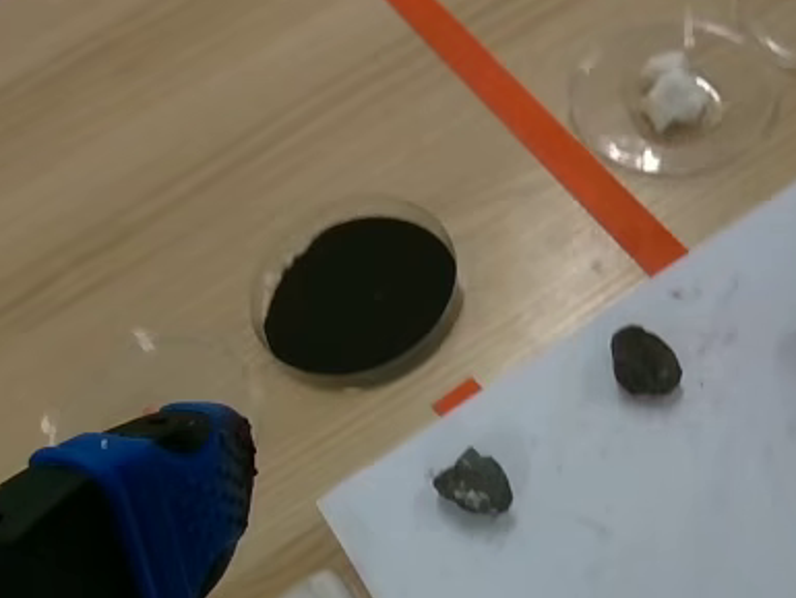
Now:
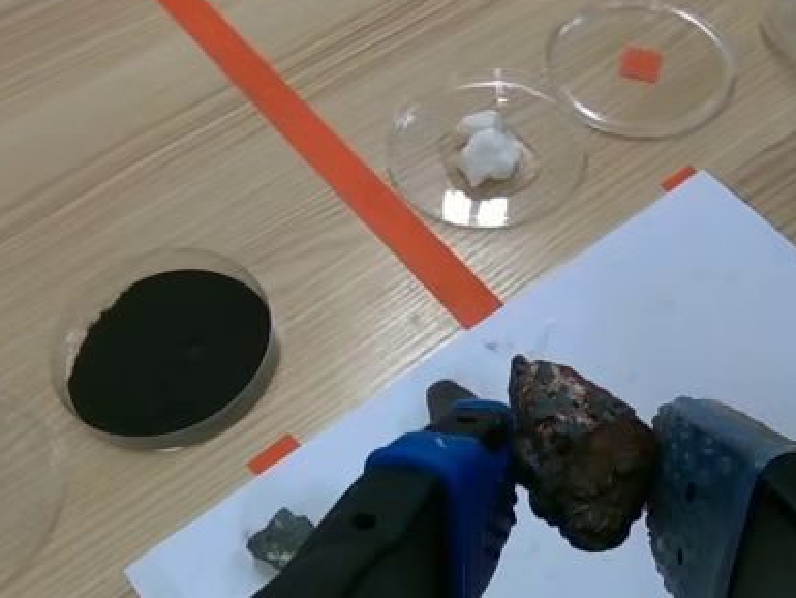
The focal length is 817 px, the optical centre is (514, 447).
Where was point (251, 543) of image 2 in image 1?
[437, 481]
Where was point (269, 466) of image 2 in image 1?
[453, 408]
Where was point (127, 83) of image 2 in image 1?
[317, 37]
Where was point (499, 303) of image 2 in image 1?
[684, 250]
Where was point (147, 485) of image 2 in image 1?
[338, 422]
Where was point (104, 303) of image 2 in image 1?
[297, 248]
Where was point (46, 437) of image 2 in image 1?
[245, 374]
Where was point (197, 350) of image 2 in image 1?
[384, 294]
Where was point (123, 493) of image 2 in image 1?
[315, 429]
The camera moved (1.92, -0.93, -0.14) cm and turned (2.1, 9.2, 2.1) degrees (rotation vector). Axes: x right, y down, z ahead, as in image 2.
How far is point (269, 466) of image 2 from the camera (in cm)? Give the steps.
Match in image 1: (453, 408)
Lens distortion: small
Corrected for the turn = (453, 408) rotated by (-2.1, -9.2, -2.1) degrees = (318, 442)
Shift in x = 318 − 269 = 49 px
Pixels from centre = 318 − 514 = -196 px
Depth = (focal length × move right − pixels from centre × move ahead) ÷ shift = (817 × 1.92 − (-196) × (-0.14)) ÷ 49 = (1568.64 − 27.44) ÷ 49 = 1541.2 ÷ 49 = 31.5 cm
